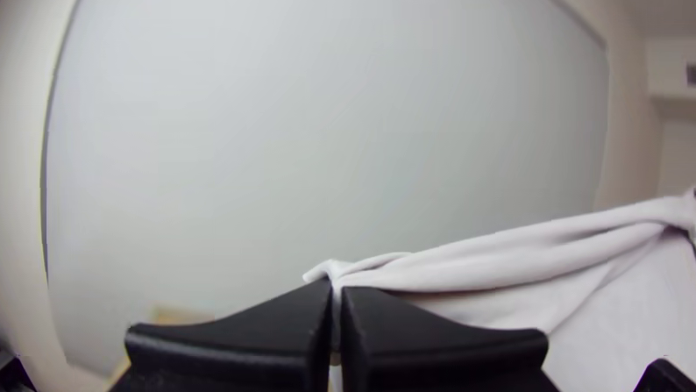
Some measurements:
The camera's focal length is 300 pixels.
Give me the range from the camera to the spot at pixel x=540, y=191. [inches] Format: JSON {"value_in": 32.4}
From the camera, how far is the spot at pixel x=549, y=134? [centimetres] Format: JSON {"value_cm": 79.6}
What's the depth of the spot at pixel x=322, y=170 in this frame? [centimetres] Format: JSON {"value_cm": 66.3}
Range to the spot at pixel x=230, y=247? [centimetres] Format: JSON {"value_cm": 64.5}
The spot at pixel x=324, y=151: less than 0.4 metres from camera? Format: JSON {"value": false}
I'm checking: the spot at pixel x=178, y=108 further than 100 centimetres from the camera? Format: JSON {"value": false}
